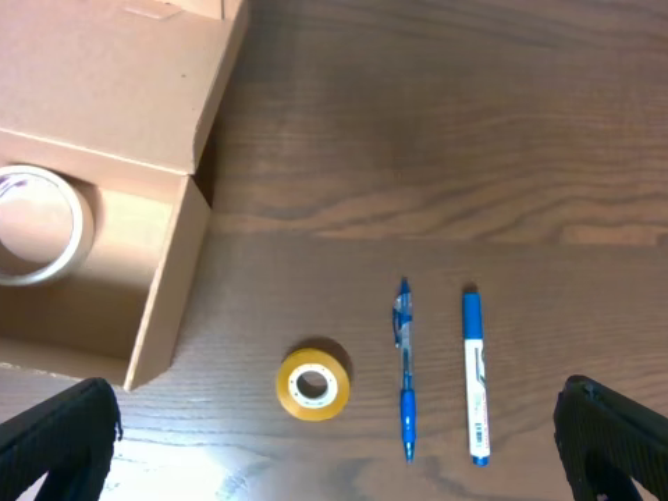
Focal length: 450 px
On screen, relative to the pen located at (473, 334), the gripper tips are lower.
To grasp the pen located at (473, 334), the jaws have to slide right.
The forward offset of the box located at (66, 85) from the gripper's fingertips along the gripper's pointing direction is 229 mm.
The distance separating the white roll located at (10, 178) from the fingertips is 355 mm.
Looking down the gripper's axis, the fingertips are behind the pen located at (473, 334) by 240 mm.
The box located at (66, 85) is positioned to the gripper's left.
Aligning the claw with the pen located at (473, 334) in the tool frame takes 115 mm to the right and 150 mm down.
